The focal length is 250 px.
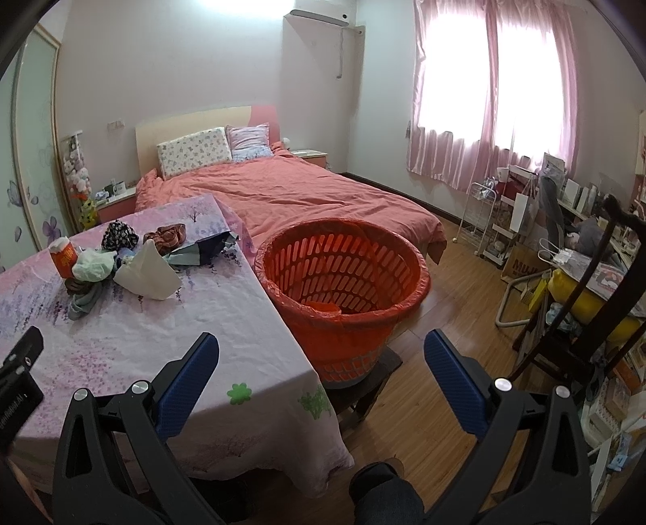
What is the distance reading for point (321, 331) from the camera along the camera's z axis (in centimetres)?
28.0

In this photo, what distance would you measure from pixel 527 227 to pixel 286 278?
1.77 metres

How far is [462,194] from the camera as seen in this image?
6.967 ft

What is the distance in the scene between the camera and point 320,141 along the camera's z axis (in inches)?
112.43

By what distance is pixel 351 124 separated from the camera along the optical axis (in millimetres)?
2960

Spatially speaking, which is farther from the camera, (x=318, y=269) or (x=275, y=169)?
(x=275, y=169)

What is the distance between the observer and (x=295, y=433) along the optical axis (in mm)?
247

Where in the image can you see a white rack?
(485, 218)

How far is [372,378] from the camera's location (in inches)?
19.04

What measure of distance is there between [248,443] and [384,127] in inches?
121.63

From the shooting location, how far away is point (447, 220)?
2.35 meters

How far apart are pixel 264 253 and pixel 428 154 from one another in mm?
2468

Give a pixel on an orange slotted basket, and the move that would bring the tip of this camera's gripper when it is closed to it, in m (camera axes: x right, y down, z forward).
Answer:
[343,279], offset (0.045, 0.000, 0.423)

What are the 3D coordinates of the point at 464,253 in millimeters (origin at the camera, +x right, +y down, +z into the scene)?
(1158, -75, 1807)

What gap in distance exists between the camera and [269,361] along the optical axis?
218 millimetres

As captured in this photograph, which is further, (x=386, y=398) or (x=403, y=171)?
(x=403, y=171)

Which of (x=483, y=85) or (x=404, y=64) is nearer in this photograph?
(x=483, y=85)

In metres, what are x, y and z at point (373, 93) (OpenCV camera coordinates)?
(0.618, -2.065, 2.497)

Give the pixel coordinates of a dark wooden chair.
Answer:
(621, 292)

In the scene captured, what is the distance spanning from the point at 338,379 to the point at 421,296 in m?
0.22

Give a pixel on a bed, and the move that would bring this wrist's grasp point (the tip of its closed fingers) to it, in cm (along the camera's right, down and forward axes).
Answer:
[291, 194], offset (-18.1, -42.1, 123.2)
